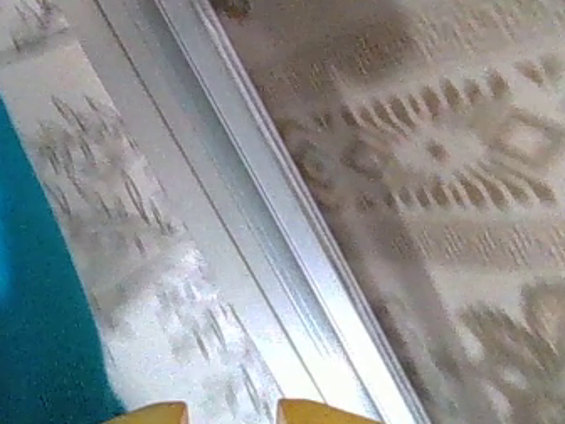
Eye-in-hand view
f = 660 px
the spot at pixel (138, 155) range from camera:
0.12 m
the spot at pixel (537, 53) depth from viewpoint:
0.12 m
the spot at pixel (310, 123) camera range:
0.18 m
